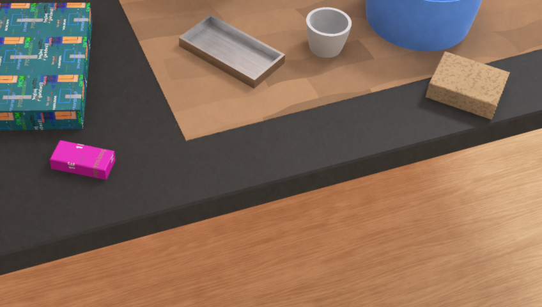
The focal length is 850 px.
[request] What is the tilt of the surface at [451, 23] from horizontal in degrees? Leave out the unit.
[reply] 86
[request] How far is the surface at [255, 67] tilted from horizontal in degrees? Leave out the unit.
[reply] 0
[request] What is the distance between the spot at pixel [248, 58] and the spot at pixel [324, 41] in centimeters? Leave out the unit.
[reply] 7.9
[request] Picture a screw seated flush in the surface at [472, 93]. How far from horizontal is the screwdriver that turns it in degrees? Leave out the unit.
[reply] 89
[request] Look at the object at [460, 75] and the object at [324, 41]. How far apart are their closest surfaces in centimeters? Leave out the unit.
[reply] 9.5
